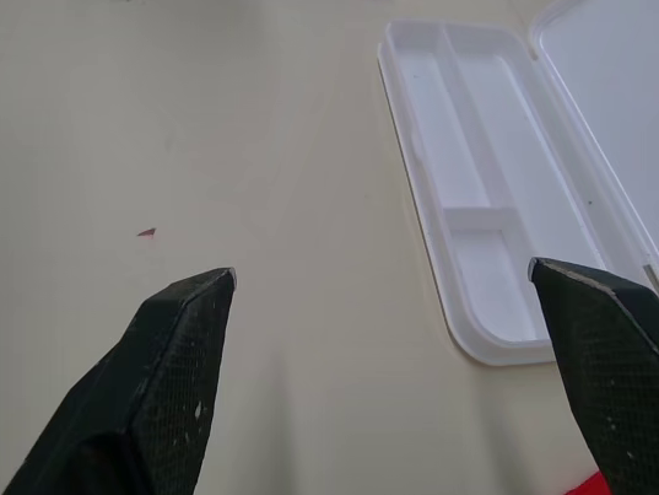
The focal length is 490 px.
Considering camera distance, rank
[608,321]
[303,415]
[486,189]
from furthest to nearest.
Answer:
1. [486,189]
2. [303,415]
3. [608,321]

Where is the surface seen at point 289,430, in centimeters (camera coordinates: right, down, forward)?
(-1.4, 6.4, 17.0)

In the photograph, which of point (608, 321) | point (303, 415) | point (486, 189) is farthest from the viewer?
point (486, 189)

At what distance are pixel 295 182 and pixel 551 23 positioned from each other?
19.1 cm

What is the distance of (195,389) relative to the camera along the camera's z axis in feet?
0.263

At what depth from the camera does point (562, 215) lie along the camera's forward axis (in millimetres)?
241

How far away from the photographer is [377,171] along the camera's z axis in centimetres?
24.0

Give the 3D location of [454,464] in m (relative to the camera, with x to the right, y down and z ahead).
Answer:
(0.045, 0.079, 0.176)

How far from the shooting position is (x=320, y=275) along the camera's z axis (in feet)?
0.672

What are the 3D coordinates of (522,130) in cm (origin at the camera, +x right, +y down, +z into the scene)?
(10.9, -6.6, 26.8)

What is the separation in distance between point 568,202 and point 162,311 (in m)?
0.229

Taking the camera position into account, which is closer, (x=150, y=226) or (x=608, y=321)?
(x=608, y=321)

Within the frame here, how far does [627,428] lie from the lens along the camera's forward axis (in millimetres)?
71

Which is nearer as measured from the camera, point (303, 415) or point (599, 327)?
point (599, 327)

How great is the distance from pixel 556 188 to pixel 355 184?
10.8 cm

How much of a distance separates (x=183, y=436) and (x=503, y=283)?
0.175 meters

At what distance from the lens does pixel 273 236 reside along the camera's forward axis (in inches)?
8.25

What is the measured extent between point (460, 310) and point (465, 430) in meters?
0.045

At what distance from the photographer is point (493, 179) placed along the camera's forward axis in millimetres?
241

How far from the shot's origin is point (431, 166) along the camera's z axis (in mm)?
243

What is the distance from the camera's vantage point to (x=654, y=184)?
21.4 cm

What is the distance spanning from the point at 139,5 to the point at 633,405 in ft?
0.991
